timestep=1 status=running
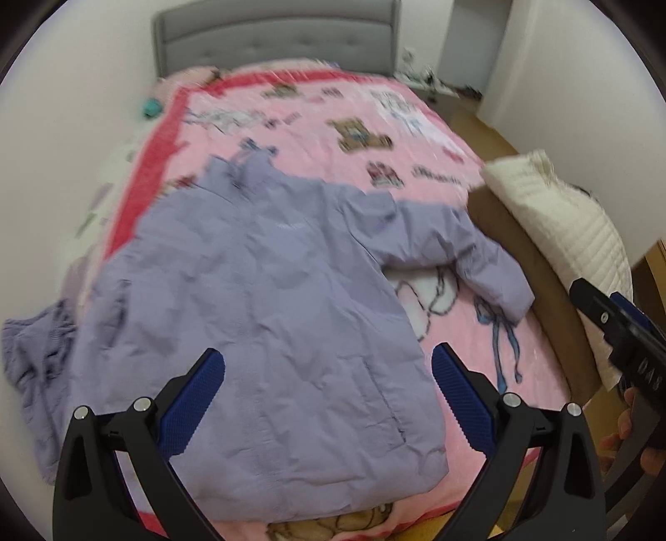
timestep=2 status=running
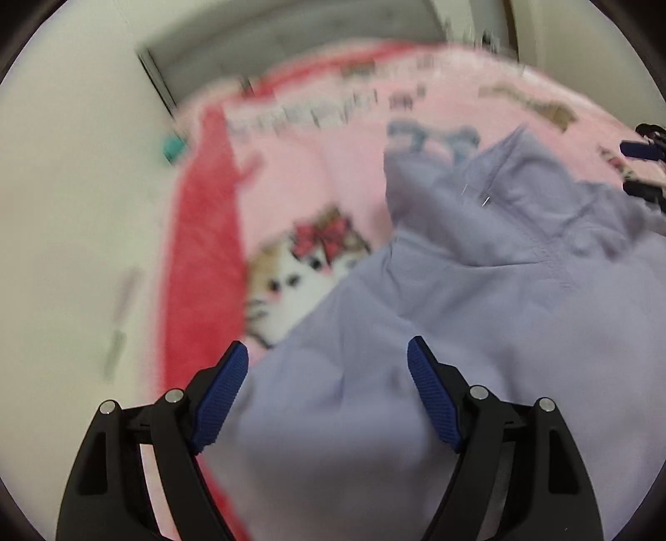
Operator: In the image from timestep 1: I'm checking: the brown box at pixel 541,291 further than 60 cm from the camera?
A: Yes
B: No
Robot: B
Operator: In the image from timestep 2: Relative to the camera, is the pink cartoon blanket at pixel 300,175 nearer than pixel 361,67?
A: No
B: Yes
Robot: B
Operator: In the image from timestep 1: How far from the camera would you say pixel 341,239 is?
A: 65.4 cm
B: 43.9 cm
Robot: B
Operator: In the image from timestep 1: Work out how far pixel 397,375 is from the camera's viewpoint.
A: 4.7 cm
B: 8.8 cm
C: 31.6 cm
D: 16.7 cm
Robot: C
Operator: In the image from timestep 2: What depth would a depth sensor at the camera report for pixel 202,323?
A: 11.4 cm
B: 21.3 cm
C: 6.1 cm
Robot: B
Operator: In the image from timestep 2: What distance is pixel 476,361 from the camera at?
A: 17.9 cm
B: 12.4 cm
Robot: B
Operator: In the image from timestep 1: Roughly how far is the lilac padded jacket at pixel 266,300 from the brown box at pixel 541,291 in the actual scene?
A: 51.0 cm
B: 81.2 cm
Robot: A
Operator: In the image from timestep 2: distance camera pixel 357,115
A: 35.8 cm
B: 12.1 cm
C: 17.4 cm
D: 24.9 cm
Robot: A
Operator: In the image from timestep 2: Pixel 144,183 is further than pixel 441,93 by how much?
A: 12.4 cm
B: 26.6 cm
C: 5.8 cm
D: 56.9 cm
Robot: B
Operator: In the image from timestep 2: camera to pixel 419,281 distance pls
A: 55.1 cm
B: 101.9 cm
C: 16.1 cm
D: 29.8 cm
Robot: C
